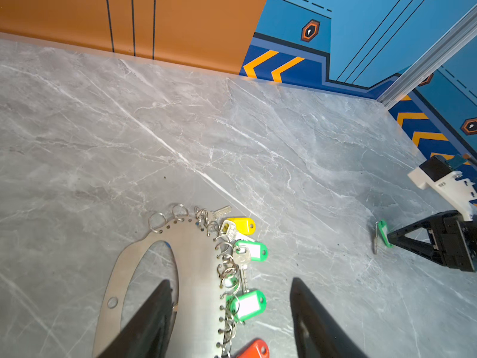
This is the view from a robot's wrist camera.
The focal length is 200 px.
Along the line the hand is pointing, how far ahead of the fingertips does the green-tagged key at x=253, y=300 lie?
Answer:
Along where the gripper points, the separation between its tips and the green-tagged key at x=253, y=300 is 0.088 metres.
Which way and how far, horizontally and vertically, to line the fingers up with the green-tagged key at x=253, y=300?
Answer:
The end effector points straight at the green-tagged key at x=253, y=300 after shifting 0.028 metres to the right and 0.141 metres down.
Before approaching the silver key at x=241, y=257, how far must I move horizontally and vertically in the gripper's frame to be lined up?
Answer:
The in-plane displacement from the gripper axis to the silver key at x=241, y=257 amounts to 0.016 metres to the right and 0.117 metres down.
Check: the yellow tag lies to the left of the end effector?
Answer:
no
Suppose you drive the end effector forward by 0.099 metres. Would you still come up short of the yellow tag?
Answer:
yes
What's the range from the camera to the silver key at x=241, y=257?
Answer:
Seen from the camera, the silver key at x=241, y=257 lies at a depth of 0.258 metres.
